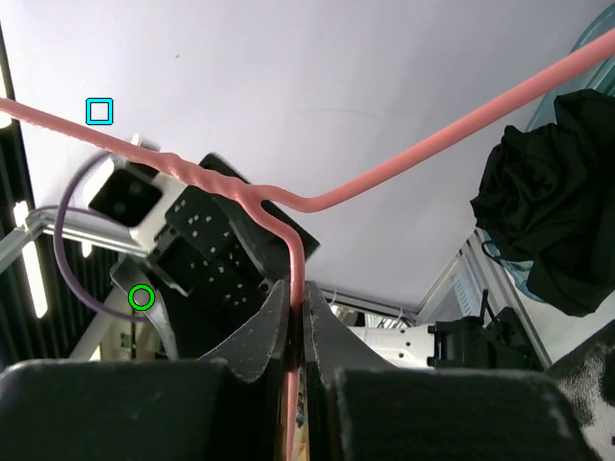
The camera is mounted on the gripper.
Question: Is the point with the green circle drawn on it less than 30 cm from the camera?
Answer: Yes

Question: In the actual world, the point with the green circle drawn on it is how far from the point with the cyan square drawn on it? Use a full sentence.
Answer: Measured in 3D, the distance from the point with the green circle drawn on it to the point with the cyan square drawn on it is 56.5 cm.

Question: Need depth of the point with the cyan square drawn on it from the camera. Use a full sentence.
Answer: The point with the cyan square drawn on it has a depth from the camera of 68.0 cm.

